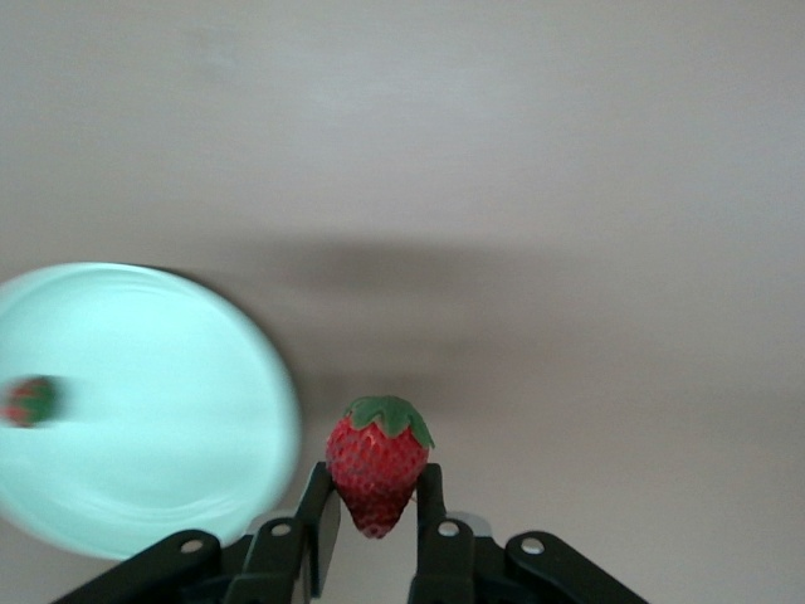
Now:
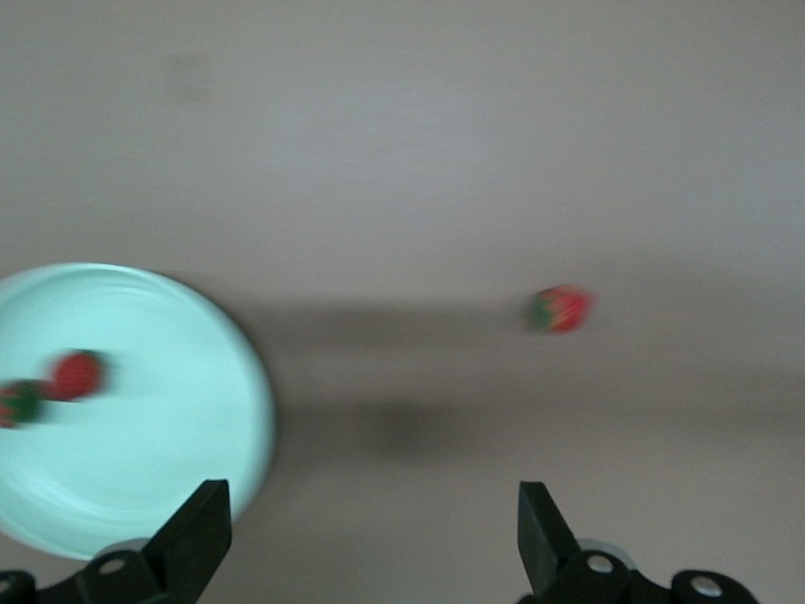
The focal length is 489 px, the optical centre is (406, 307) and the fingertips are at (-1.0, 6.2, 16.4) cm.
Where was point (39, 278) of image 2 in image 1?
[51, 278]
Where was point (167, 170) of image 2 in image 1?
[186, 160]
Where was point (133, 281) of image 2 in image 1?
[146, 279]
